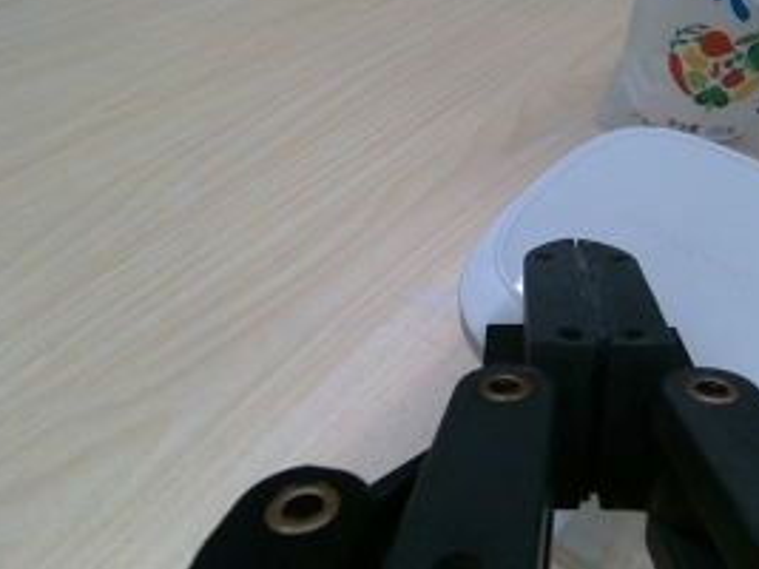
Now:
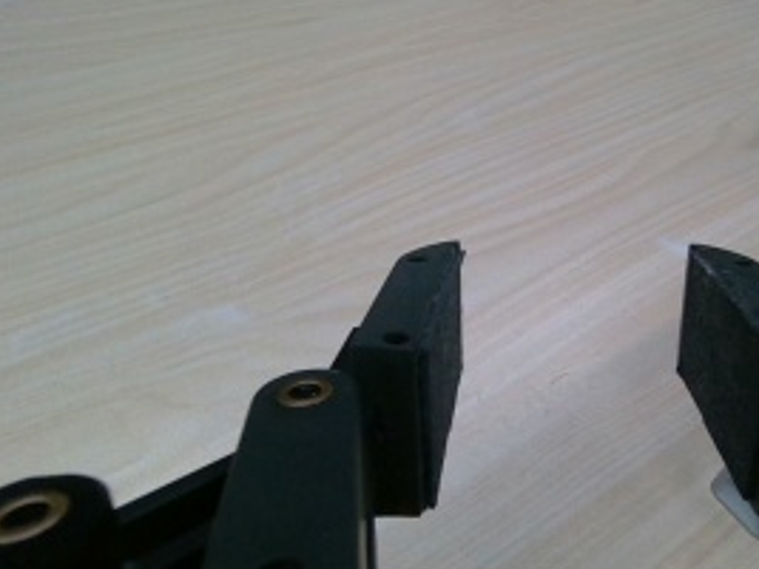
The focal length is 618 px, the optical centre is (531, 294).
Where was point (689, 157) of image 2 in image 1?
[440, 181]
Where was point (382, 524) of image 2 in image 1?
out of view
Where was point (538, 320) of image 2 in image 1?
[267, 430]
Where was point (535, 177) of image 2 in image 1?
[263, 248]
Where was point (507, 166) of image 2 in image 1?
[229, 242]
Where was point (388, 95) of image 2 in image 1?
[81, 183]
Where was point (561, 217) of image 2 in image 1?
[294, 291]
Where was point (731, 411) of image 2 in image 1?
on the gripper
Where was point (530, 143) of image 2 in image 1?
[256, 206]
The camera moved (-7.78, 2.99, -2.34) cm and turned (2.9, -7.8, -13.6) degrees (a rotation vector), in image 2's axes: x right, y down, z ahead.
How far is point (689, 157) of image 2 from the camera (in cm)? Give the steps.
Same point in image 1: (440, 181)
Lens distortion: small
Corrected for the turn = (440, 181) rotated by (-2.9, 7.8, 13.6) degrees = (549, 206)
Parallax in x = 549 − 689 = -140 px
Pixels from centre = 549 − 531 = 18 px
Depth = (focal length × move right − pixels from centre × move ahead) ÷ parallax = (618 × (-7.78) − 18 × (-2.34)) ÷ (-140) = (-4808.04 − (-42.12)) ÷ (-140) = -4765.92 ÷ (-140) = 34.0 cm
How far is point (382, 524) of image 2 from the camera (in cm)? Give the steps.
Same point in image 1: out of view, so can't triangulate
Depth ≈ 19.3 cm
